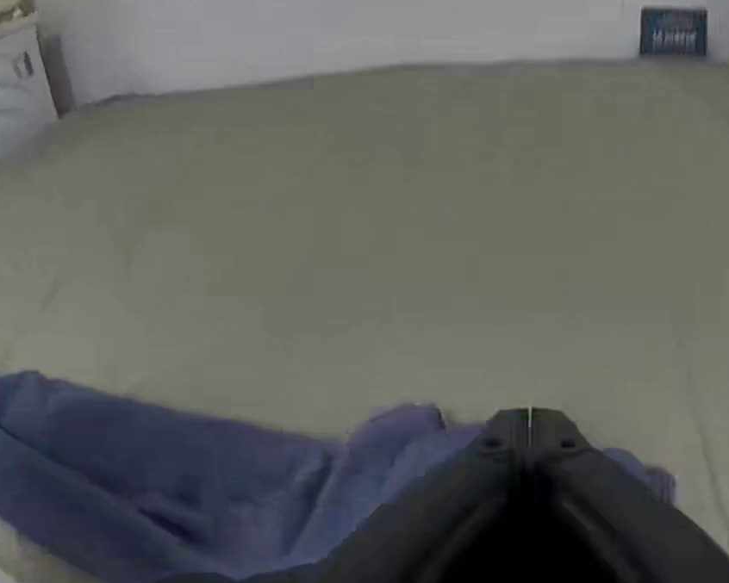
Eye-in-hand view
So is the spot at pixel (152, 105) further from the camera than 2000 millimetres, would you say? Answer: no
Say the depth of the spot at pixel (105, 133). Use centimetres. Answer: 107.3
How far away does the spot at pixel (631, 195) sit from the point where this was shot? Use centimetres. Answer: 46.8
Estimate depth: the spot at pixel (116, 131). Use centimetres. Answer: 107.0
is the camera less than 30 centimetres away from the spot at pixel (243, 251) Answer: no
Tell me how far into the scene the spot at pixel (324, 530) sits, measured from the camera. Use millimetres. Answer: 267
